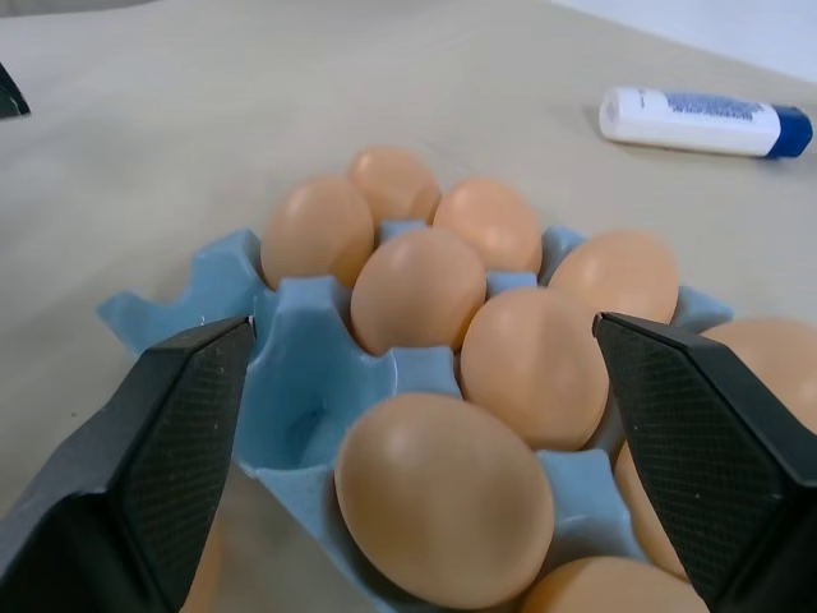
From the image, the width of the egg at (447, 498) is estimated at 5.1 cm.
